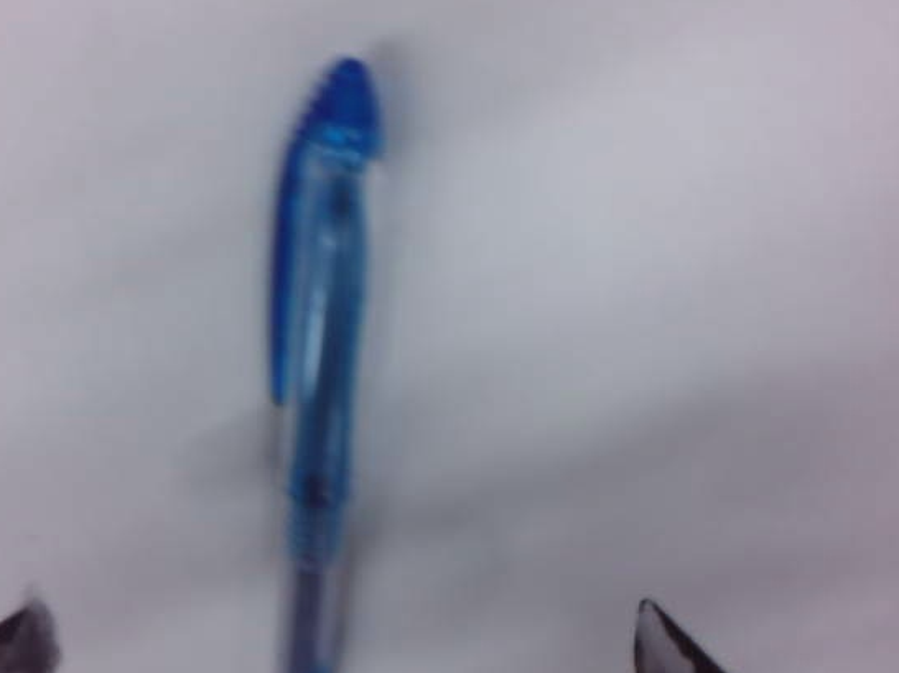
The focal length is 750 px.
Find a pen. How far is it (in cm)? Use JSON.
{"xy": [320, 232], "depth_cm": 11.4}
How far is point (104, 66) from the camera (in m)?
0.114
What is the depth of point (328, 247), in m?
0.115
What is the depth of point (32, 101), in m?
0.117
